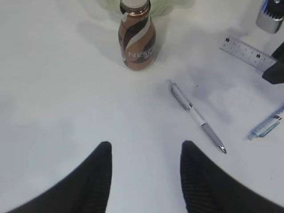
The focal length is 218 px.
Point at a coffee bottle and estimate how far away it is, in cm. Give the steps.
Location: (136, 37)
Edge pixels: (118, 35), (155, 35)
Apparent size = 155 − 118 = 37 px
True size ≈ 5.4 cm
Distance = focal length × true size ÷ apparent size = 218 × 5.4 ÷ 37 = 31.8 cm
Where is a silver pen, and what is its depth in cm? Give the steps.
Location: (196, 116)
Edge pixels: (167, 81), (226, 153)
Apparent size = √((226 − 167)² + (153 − 81)²) = 93 px
True size ≈ 15.0 cm
Distance = focal length × true size ÷ apparent size = 218 × 15.0 ÷ 93 = 35.2 cm
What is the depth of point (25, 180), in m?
0.336
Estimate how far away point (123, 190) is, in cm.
33.0
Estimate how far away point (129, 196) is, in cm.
32.8
